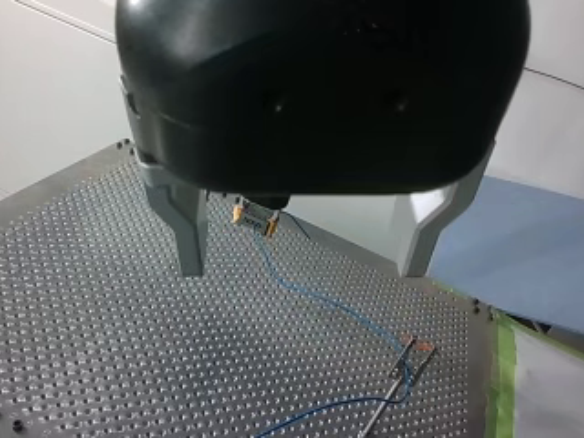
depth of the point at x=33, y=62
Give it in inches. 65.2 inches from the camera.
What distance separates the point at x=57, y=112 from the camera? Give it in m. Close to 1.704 metres.
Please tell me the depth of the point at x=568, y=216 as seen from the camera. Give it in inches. Roughly 53.5 inches.
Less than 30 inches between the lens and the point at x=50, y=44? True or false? False
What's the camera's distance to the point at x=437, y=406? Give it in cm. It's about 79.5 centimetres away.
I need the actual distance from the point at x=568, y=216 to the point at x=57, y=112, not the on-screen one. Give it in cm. Estimated: 146.2 centimetres.
